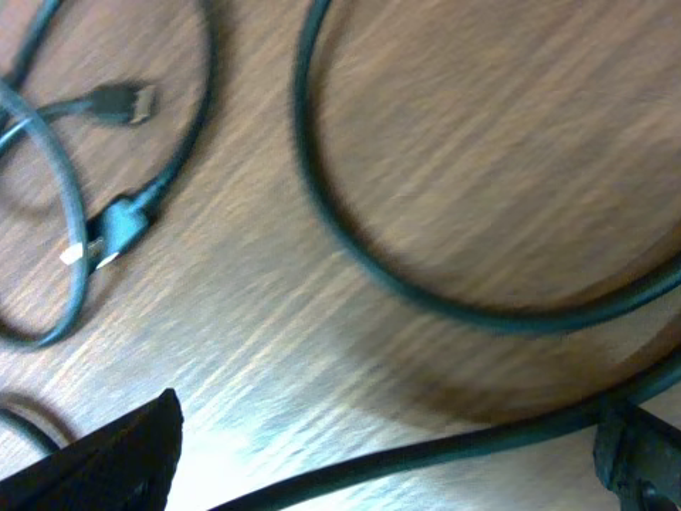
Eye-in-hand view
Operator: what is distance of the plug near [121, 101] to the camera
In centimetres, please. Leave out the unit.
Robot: 17.4
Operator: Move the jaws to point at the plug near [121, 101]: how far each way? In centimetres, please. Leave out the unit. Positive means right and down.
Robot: -10.5, -5.2
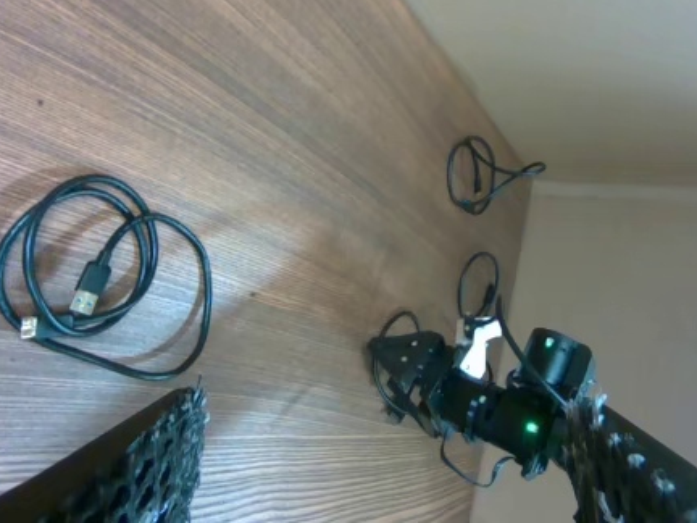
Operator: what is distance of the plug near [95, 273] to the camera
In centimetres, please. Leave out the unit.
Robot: 32.3
